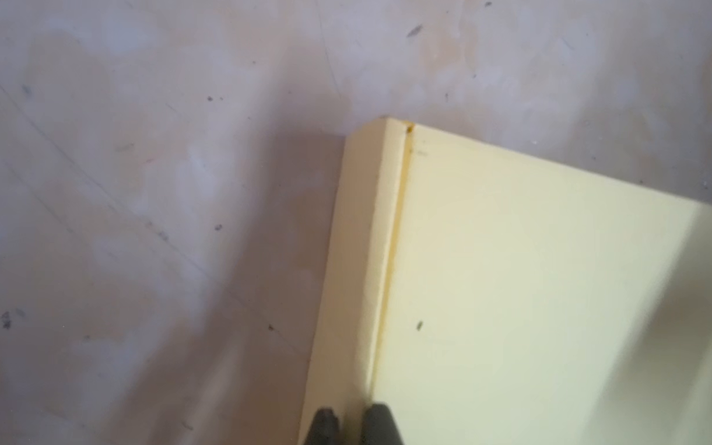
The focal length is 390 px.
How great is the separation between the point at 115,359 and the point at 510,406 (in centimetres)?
11.3

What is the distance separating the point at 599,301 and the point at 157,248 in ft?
0.434

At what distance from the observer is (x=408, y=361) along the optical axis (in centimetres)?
9.9

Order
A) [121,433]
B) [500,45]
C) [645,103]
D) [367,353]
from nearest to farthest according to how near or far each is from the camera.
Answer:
1. [367,353]
2. [121,433]
3. [500,45]
4. [645,103]

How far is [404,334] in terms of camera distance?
98mm

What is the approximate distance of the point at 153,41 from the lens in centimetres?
11.3

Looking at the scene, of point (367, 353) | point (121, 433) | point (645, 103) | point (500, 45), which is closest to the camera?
point (367, 353)

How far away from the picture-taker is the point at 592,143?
169 millimetres

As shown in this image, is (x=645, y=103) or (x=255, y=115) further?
(x=645, y=103)

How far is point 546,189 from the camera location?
11.1 centimetres

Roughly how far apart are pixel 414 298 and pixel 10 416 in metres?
0.114

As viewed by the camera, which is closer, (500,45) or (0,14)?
(0,14)

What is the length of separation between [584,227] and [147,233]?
0.421ft

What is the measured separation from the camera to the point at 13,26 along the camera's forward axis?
0.102 m

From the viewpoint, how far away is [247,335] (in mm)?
127

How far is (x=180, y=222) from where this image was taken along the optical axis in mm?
119

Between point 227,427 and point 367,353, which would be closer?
point 367,353

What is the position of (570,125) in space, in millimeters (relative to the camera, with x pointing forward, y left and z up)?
(165, -90, 38)

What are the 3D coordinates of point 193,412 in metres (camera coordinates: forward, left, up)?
(0.124, 0.050, -0.054)

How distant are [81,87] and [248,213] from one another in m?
0.056

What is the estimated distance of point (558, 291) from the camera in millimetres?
114

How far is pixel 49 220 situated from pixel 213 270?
45mm

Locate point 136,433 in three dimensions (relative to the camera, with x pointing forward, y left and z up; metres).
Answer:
(0.119, 0.065, -0.058)
